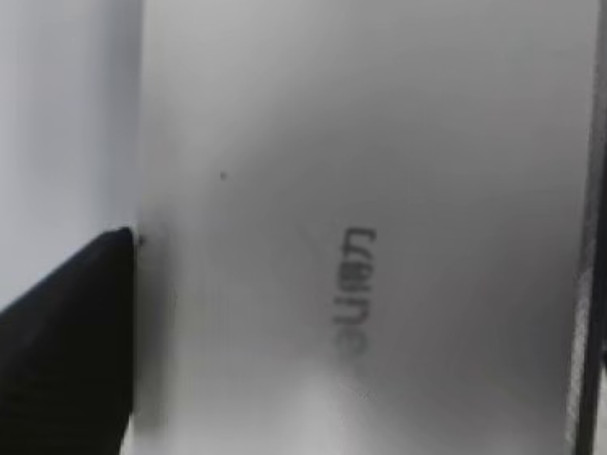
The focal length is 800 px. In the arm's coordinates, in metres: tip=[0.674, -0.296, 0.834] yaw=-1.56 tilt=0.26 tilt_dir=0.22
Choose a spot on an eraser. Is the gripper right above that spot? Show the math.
Eraser: at (369, 160)
Spot straight below the gripper: (372, 280)
Gap right in the picture ≈ 0.000 m
Gap up in the picture ≈ 0.021 m
Picture right, in the arm's axes = (cos(yaw), sin(yaw)) = (cos(-1.56), sin(-1.56)) = (0.011, -1.000)
Picture up, in the arm's axes = (-sin(yaw), cos(yaw)) = (1.000, 0.011)
Move = gap right * picture right + gap up * picture up = 0.000 * (0.011, -1.000) + 0.021 * (1.000, 0.011) = (0.021, 0.000) m
Target = tip + move = (0.674, -0.296) + (0.021, 0.000) = (0.695, -0.296) m
Length of the move = sqrt(0.021^2 + 0.000^2) = 0.021 m
Lined up (within 0.02 m)? 0.021 >= 0.02, so no
